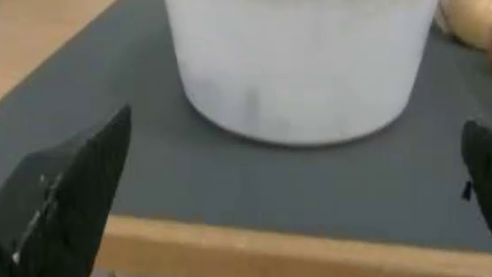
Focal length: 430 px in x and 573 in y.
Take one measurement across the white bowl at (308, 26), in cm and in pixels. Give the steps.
Actual size: about 18.2 cm
Edges: (169, 26), (430, 26)
Apparent size = 430 - 169 = 261 px
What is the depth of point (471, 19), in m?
0.416
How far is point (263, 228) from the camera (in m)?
0.243
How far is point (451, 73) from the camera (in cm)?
38.6
